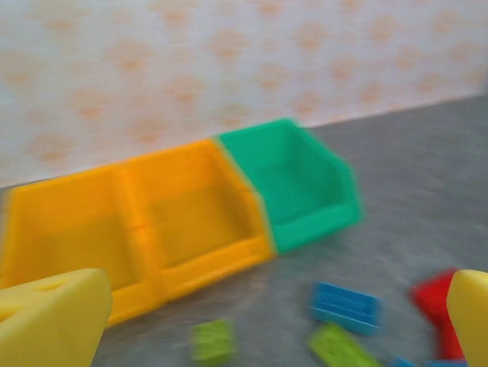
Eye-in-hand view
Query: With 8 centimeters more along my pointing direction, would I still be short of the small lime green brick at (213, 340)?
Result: Yes
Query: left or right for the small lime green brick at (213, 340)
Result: Left, I think.
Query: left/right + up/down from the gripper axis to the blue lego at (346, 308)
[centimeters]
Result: To line the gripper up with the blue lego at (346, 308) in its own frame, it should move 6.7 centimeters right and 20.5 centimeters down.
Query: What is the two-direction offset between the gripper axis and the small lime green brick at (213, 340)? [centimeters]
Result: The in-plane displacement from the gripper axis to the small lime green brick at (213, 340) amounts to 5.8 centimeters left and 20.9 centimeters down.
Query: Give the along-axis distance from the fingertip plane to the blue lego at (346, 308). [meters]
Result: The blue lego at (346, 308) is 0.169 meters ahead.
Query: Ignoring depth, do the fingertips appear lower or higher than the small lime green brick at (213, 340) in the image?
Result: In the image, the fingertips appear higher than the small lime green brick at (213, 340).
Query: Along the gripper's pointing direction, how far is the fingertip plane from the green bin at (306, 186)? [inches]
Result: 14.2 inches from the fingertips.
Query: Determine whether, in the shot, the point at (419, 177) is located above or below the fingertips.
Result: In the shot, the point at (419, 177) is above the fingertips.
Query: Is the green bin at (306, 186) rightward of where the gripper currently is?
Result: Yes
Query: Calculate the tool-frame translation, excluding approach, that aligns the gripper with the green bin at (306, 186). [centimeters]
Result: The in-plane displacement from the gripper axis to the green bin at (306, 186) amounts to 4.0 centimeters right and 17.9 centimeters down.
